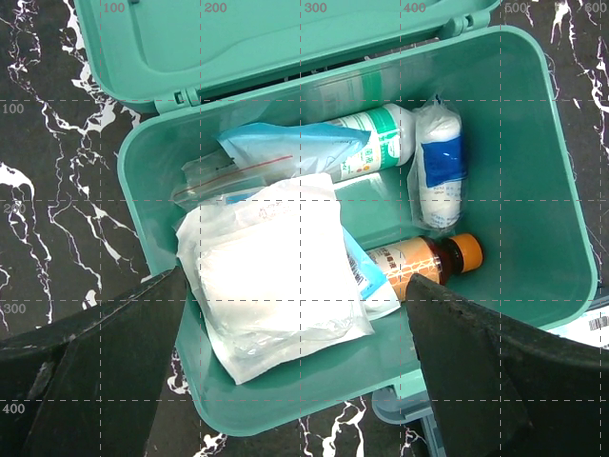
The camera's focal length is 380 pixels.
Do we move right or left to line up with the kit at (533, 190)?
right
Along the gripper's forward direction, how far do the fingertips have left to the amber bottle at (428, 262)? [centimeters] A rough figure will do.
7 cm
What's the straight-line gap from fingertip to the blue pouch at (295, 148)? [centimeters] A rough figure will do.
9 cm
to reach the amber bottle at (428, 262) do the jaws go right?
yep
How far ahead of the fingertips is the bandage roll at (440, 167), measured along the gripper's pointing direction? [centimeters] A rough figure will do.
12 cm
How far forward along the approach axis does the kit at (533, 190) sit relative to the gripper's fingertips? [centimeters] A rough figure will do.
7 cm
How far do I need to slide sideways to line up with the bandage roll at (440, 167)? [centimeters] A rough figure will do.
right by 10 cm
